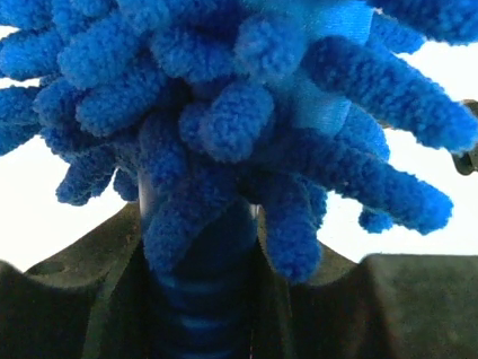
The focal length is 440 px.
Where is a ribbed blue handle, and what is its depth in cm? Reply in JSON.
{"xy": [200, 304], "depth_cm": 8.9}
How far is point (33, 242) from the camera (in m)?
0.402
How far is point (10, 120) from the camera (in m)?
0.085
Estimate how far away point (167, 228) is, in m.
0.076
